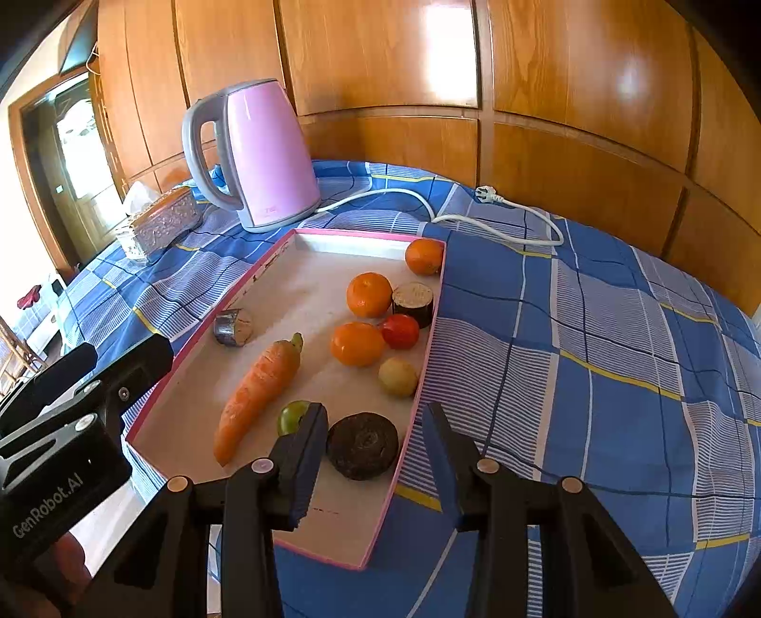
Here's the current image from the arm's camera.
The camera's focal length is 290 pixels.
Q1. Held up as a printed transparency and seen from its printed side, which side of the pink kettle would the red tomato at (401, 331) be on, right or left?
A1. Right.

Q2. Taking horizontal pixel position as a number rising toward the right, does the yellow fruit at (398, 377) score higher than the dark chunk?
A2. Yes.

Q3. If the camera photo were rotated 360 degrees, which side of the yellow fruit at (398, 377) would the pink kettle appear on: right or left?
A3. Left.

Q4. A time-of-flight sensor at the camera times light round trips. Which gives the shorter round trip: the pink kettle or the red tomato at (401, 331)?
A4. The red tomato.

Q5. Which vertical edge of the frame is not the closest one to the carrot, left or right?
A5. Right.

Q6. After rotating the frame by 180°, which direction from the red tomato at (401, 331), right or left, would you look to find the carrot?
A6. Right.

